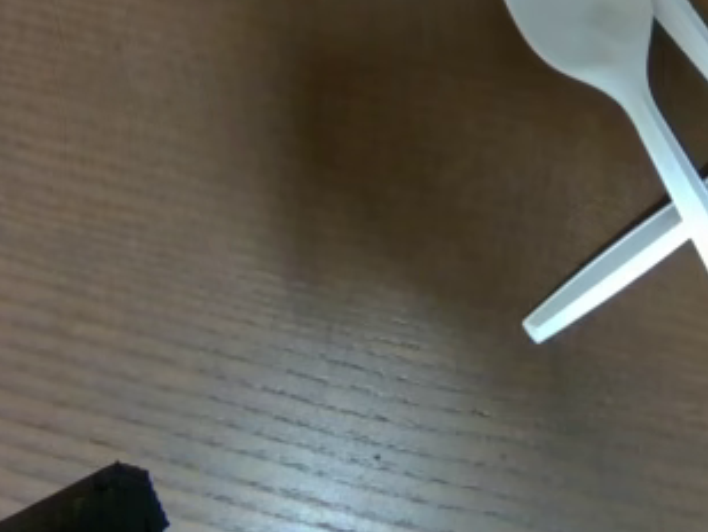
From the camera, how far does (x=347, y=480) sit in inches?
8.30

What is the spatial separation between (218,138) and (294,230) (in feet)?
0.104

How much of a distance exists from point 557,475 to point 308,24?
0.469 ft

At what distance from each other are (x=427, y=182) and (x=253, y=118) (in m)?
0.050

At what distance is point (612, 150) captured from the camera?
19.9 centimetres

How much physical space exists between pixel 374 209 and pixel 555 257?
52mm

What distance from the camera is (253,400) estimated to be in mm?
212

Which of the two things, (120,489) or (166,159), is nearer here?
(120,489)

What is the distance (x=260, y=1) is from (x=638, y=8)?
0.102 metres

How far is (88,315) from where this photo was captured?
0.215 m

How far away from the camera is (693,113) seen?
19.6cm

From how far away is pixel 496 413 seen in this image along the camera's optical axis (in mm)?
206

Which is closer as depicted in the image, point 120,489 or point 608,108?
point 120,489

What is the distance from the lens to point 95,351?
0.215 metres

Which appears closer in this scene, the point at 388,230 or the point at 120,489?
the point at 120,489

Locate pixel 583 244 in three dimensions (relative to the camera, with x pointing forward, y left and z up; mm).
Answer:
(201, -64, 6)

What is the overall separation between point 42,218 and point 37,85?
1.38 inches

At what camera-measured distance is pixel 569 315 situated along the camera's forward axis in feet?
0.662

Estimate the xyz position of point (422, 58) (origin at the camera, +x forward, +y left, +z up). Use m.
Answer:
(0.203, -0.019, 0.057)

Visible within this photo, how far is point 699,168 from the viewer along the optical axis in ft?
0.646

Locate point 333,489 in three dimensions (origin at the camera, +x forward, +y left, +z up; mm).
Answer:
(211, 5, -61)
